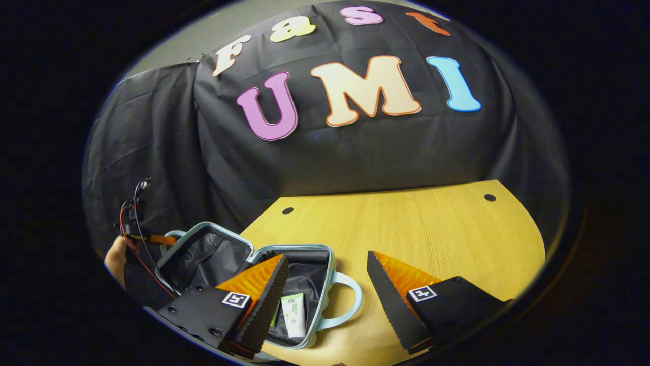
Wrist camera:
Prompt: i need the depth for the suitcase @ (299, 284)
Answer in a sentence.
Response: I'd estimate 0.332 m.

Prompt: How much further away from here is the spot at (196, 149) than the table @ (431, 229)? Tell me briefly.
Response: 0.279 m, approximately.

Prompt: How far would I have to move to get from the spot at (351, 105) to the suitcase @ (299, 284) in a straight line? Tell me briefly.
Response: Roughly 0.661 m in a straight line.

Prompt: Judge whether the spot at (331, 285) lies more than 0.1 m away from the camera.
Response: Yes.

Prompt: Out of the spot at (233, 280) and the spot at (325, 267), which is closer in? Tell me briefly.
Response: The spot at (233, 280), by the look of it.

